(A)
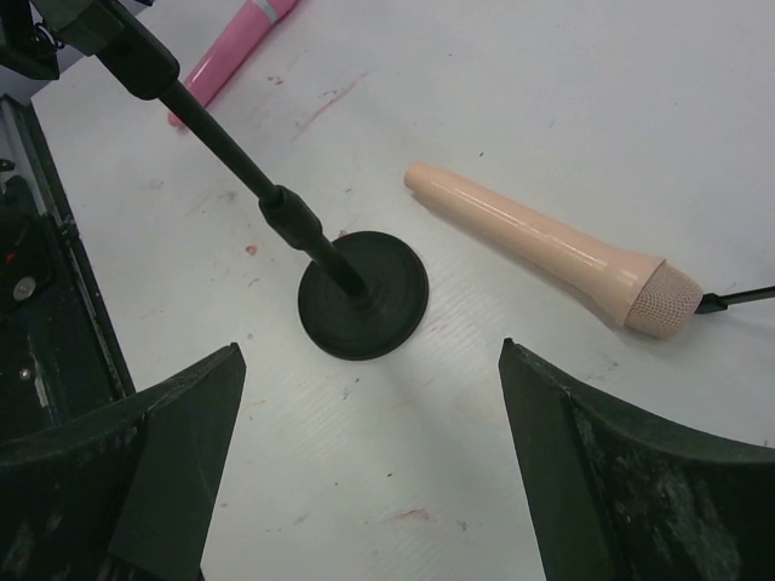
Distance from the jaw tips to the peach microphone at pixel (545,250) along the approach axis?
Roughly 0.155 meters

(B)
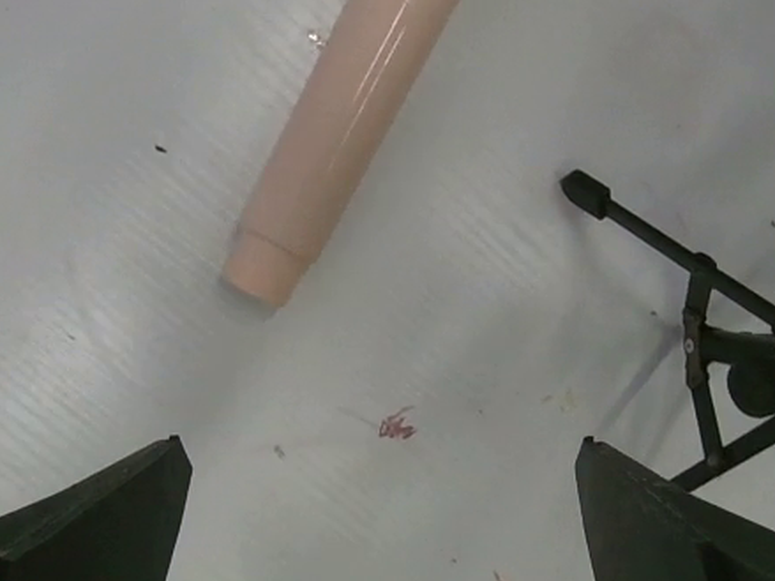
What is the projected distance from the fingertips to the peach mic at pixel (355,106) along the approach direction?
Roughly 0.141 meters

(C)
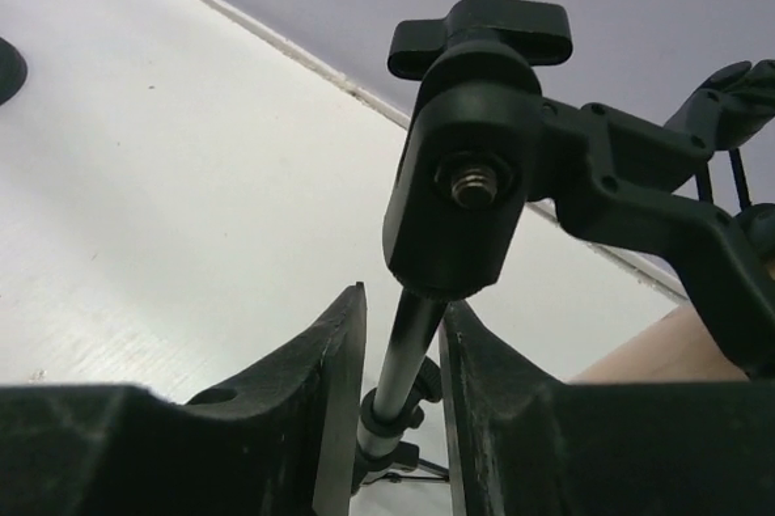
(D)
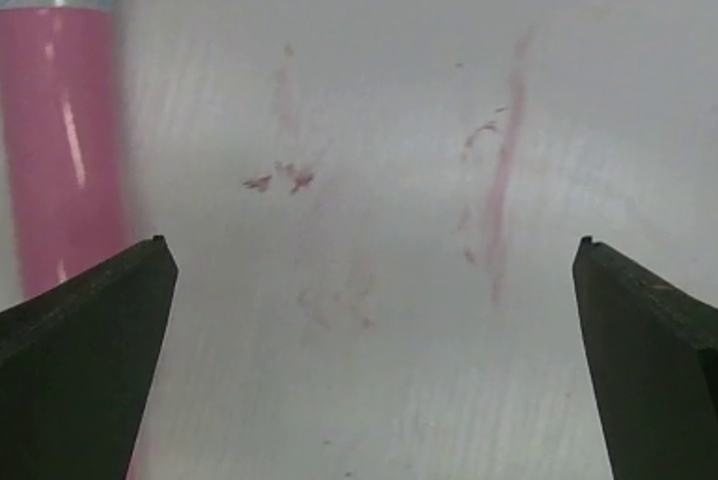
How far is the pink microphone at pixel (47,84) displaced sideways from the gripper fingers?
0.101 meters to the left

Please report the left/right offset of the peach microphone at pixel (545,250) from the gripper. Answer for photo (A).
0.115 meters to the right

